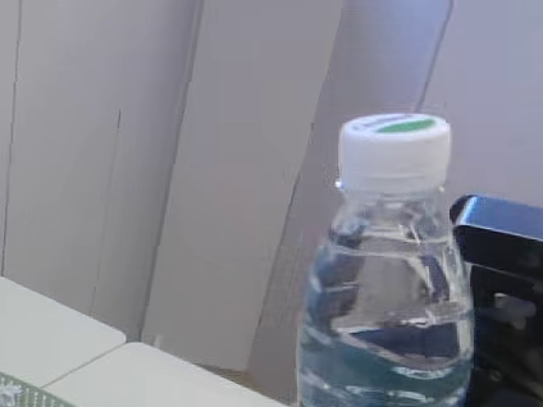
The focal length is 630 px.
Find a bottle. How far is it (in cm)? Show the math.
Pixel: (391, 321)
Opposite edges: (299, 348), (471, 358)
Span in pixels = sqrt((471 - 299)**2 + (358 - 348)**2) = 172 px
Actual span ~ 5.5 cm
Distance = focal length * actual span / span in pixels = 630 * 5.5 / 172 = 20.1 cm
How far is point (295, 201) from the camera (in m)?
2.036
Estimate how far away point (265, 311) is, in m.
2.212
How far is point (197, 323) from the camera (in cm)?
224.9
